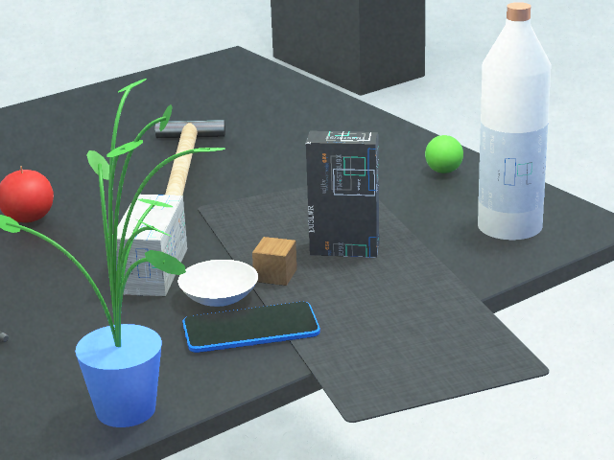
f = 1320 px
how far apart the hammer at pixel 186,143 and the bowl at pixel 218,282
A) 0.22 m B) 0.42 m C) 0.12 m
B)
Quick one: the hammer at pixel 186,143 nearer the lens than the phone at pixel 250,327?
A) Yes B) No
B)
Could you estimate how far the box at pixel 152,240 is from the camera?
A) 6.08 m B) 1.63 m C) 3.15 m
B)
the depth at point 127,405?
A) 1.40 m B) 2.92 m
A)
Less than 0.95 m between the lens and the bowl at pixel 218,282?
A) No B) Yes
A)
